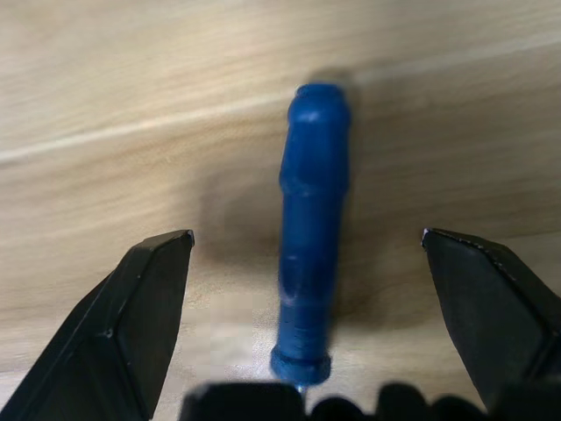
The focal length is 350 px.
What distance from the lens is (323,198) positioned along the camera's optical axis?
0.10m

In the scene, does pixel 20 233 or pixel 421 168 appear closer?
pixel 421 168

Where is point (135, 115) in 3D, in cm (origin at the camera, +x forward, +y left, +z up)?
(12.6, 5.3, 3.6)

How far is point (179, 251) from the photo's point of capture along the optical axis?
0.09 metres

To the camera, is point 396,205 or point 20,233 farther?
point 20,233

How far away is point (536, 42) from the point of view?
104 millimetres

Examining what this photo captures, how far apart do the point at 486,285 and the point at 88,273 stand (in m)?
0.13

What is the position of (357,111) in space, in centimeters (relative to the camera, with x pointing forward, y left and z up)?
(11.1, -2.5, 3.2)

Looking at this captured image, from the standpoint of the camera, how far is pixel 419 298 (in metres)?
0.10

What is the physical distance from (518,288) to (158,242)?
3.09 inches

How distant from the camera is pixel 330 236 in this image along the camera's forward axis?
100 millimetres

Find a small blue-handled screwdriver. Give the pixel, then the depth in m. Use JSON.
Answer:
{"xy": [310, 255], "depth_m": 0.099}

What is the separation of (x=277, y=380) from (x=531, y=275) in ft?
0.26

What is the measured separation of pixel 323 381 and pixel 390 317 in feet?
0.09

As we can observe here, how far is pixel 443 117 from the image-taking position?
0.11 meters

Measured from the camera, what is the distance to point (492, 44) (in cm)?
10.6

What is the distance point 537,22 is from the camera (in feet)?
0.34
